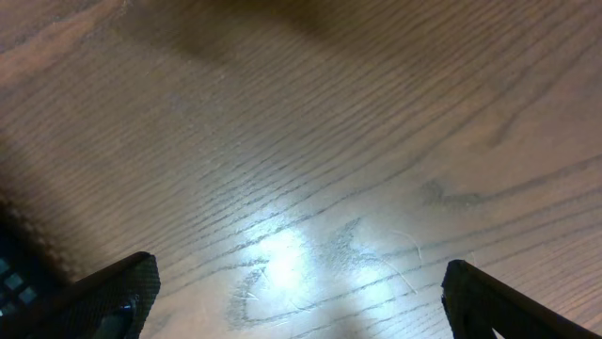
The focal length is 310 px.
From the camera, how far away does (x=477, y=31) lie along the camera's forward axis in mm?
180

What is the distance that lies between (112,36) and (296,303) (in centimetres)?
21.6

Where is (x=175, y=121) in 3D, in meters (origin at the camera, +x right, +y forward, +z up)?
(-0.077, 0.191, 0.030)

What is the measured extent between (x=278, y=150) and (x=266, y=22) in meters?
0.076

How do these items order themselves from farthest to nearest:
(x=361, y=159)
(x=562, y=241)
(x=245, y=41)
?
1. (x=562, y=241)
2. (x=361, y=159)
3. (x=245, y=41)

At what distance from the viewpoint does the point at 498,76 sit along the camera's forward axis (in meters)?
0.188

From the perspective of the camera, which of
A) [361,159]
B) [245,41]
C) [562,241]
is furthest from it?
[562,241]

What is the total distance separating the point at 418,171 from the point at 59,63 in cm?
23.3

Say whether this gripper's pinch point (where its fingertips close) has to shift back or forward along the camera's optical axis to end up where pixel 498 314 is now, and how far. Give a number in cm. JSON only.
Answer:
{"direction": "back", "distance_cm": 2.3}

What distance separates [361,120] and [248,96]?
7.2 cm

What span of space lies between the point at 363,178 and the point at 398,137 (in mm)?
35

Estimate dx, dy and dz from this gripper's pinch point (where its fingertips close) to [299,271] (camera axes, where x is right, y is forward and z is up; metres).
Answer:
(0.001, 0.129, -0.041)

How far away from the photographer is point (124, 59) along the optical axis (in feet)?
0.591

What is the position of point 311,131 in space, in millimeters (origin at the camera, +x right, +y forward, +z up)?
(9, 195, 23)

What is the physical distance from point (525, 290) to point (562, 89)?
150mm

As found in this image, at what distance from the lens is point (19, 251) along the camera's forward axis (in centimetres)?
20.2

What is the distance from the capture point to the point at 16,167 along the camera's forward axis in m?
0.197

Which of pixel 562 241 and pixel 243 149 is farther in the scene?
pixel 562 241

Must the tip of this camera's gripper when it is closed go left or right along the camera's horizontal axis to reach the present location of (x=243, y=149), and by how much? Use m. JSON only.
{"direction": "left", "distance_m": 0.035}

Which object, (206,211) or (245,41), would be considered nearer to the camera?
(245,41)

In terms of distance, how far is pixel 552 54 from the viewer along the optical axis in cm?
18.5

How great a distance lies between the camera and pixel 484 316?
0.076m

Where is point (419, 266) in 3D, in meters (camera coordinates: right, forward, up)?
(0.090, 0.225, -0.073)

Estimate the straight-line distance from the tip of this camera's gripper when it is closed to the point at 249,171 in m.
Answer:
0.116

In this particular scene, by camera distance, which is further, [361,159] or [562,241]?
[562,241]

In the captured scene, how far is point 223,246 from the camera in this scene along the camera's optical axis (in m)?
0.216

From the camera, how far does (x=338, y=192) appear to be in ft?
0.679
